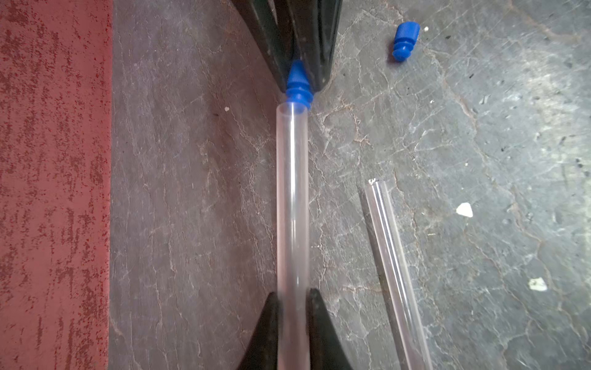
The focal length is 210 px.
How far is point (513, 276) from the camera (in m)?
0.12
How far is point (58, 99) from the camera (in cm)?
34.3
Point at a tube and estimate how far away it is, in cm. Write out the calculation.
Location: (413, 341)
Edge pixels: (386, 278), (408, 272)
Apparent size = √((408 - 386)² + (278 - 272)²) = 23 px
Actual size ≈ 1.6 cm
Depth = focal length × actual size / apparent size = 210 × 1.6 / 23 = 14.6 cm
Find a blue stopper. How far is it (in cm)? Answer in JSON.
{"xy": [407, 32], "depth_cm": 14.8}
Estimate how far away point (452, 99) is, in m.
0.14
